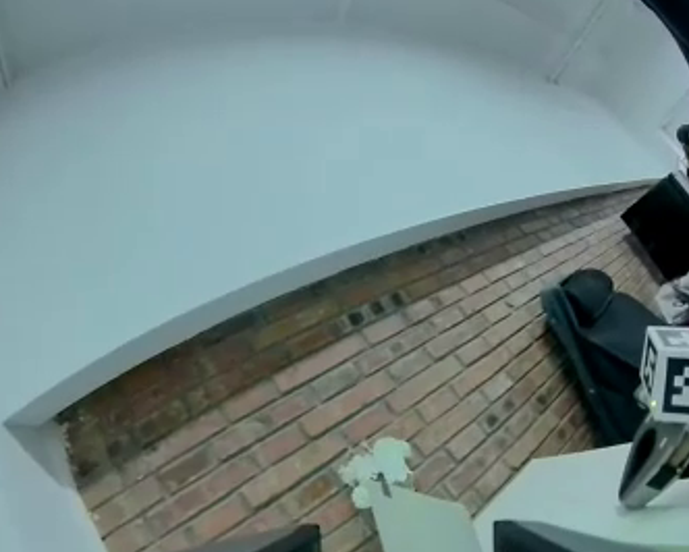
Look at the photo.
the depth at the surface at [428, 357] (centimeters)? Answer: 74 cm
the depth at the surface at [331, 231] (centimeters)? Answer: 72 cm
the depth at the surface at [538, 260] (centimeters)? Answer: 107 cm
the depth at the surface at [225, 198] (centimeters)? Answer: 72 cm
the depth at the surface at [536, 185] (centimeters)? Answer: 110 cm
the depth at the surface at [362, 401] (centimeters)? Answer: 65 cm
